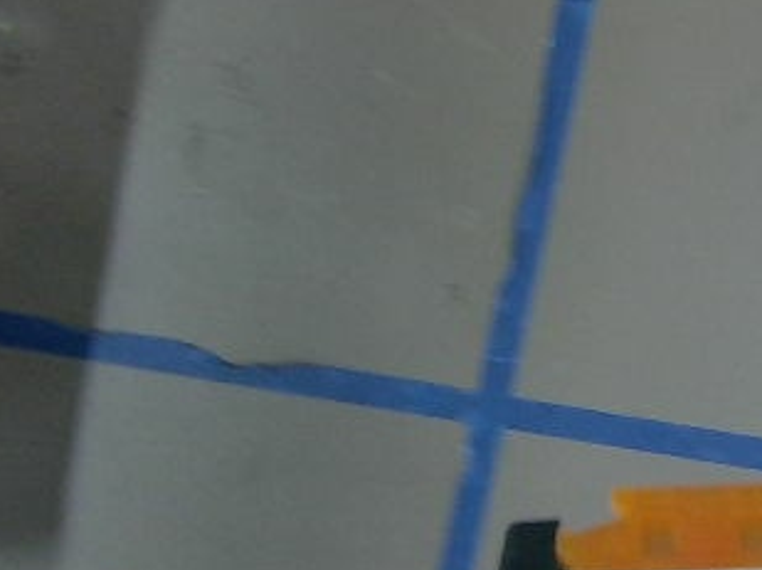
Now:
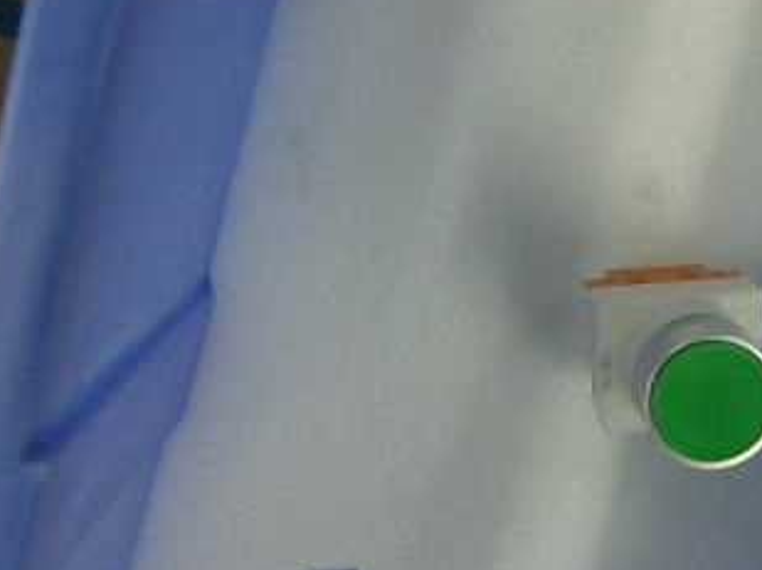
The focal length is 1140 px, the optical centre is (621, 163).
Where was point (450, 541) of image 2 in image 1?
out of view
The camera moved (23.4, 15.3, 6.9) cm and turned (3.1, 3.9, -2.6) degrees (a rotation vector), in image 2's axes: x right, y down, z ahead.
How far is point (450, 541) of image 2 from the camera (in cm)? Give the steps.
Same point in image 1: out of view, so can't triangulate
Depth ≈ 29.6 cm
